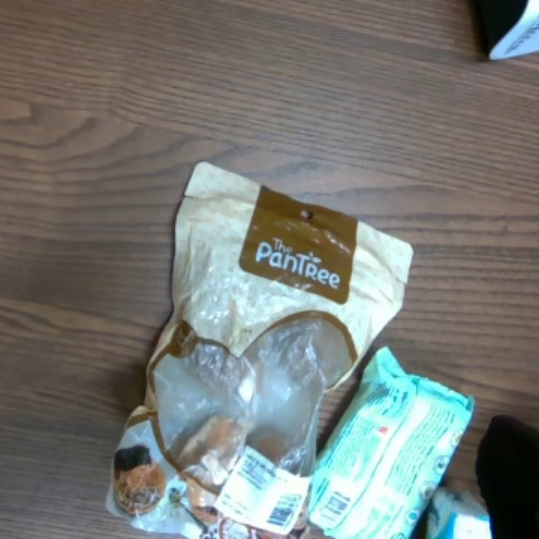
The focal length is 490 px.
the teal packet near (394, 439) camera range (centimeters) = 30.2
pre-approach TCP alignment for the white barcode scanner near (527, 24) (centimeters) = right: 18.2, then up: 7.8
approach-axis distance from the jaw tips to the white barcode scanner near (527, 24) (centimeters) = 25.2
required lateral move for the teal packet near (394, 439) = right
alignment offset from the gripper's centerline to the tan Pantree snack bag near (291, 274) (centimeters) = right: 4.1, then down: 5.5
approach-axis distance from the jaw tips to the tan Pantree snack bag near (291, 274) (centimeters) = 18.5
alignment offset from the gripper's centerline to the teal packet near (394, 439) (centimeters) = right: 10.8, then down: 15.5
